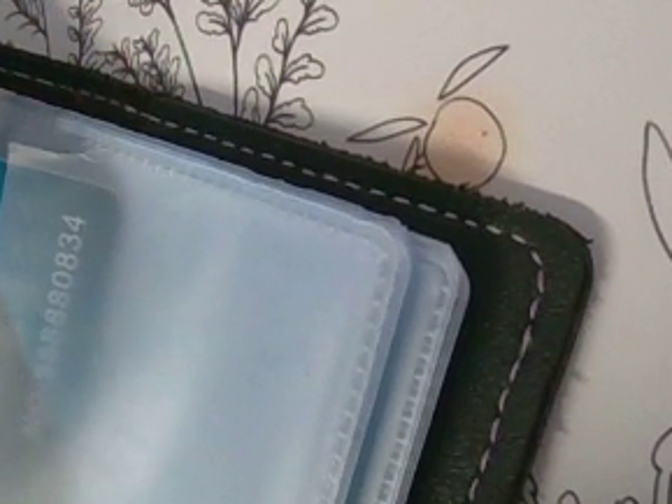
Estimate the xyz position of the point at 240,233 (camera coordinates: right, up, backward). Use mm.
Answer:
(-9, 2, -97)

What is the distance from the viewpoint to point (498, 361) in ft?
0.30

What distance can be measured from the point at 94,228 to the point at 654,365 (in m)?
0.06

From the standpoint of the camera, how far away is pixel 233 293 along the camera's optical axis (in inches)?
3.84

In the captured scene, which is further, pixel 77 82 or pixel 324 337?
pixel 77 82

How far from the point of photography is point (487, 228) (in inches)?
3.62

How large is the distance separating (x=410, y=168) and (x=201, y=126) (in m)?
0.03

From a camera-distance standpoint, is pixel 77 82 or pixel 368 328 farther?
pixel 77 82

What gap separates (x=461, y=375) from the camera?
92 millimetres

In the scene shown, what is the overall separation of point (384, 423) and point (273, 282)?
0.056 feet

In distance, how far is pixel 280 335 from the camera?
0.312 feet

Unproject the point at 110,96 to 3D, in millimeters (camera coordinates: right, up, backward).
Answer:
(-27, 18, -123)

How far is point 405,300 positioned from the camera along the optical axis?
0.09 meters

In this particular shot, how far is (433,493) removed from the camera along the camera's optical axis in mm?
93

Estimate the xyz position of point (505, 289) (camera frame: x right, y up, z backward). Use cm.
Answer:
(1.6, -0.4, -9.0)

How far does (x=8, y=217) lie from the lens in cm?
11.4

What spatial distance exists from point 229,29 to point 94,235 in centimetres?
3.0

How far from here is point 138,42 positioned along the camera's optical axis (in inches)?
5.04

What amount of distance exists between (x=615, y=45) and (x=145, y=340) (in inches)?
2.14
